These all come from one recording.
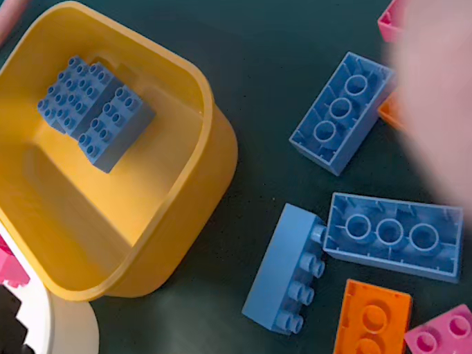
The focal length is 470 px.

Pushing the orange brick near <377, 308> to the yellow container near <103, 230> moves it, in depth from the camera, farther
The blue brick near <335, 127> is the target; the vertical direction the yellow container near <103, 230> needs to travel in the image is up.
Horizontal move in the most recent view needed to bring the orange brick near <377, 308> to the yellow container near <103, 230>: left.
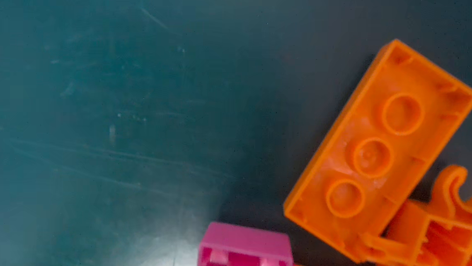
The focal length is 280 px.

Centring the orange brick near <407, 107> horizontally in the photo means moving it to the left.
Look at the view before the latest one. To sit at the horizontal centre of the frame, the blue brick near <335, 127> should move left.
